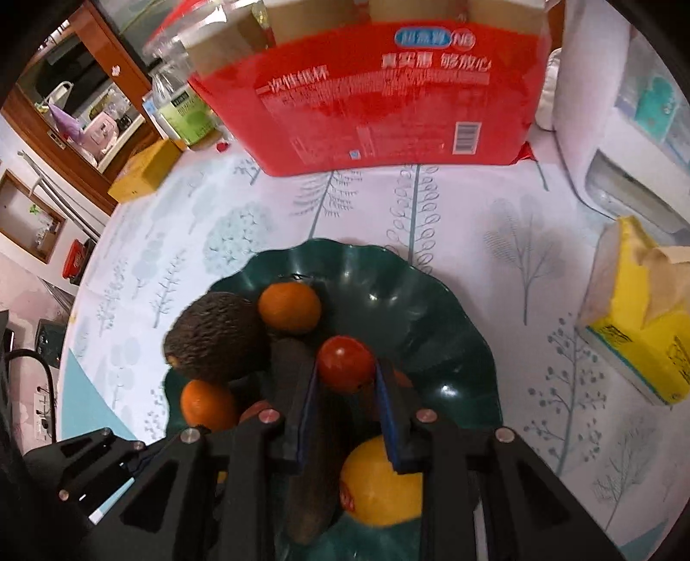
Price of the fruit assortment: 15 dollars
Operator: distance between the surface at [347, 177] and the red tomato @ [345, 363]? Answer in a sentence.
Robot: They're about 188 millimetres apart.
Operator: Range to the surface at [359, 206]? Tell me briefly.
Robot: Roughly 220 millimetres from the viewpoint.
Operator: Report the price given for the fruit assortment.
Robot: The fruit assortment is priced at 15 dollars.
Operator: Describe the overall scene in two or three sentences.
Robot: A robot gripper holds a small round red item above a dark green scalloped dish containing various fruits and vegetables. The dish sits on a table covered with a white cloth patterned with trees and leaves. A red package with Chinese writing stands behind it, and a yellow packet lies to the right.
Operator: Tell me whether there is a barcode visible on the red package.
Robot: Yes, a barcode is printed on the red package.
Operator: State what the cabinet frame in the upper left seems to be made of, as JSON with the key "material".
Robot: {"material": "wood"}
